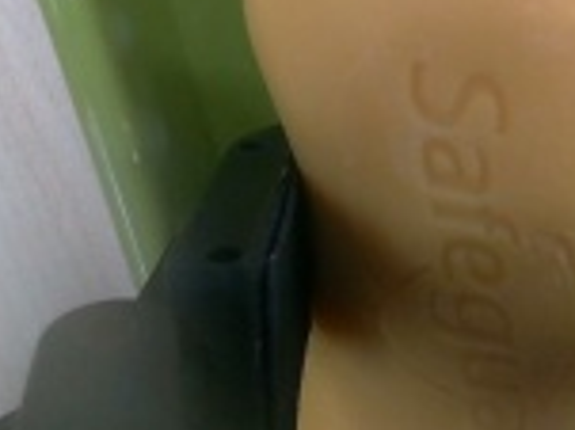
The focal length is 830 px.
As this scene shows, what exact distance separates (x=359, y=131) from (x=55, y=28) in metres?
0.043

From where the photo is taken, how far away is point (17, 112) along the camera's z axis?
5.42 inches

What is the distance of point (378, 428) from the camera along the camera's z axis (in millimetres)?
93

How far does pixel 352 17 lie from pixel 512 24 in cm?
1.4

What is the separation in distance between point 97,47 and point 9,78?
0.142ft

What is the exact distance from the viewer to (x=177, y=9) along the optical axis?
112 millimetres

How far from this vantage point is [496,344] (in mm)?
83

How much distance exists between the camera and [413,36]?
69 mm

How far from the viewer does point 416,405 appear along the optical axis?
0.293 ft

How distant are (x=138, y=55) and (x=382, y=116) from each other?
43 millimetres

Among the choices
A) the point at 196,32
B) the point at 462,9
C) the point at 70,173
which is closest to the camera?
the point at 462,9

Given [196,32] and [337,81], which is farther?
[196,32]

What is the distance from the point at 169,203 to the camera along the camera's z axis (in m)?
0.105

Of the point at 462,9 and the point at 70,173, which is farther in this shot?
the point at 70,173

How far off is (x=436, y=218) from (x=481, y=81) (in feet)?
0.047

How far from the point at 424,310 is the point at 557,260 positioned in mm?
14

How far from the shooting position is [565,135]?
2.75 inches

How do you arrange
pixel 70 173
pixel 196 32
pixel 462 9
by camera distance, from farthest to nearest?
pixel 70 173 → pixel 196 32 → pixel 462 9

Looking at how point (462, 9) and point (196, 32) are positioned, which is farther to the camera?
point (196, 32)

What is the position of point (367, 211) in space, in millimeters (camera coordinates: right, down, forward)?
(8, 0, 80)

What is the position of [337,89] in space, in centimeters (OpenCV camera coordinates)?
(0.5, -1.1, 7.4)

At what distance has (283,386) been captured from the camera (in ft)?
0.255

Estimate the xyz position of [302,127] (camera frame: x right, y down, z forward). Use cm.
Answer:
(0.2, -0.8, 7.9)
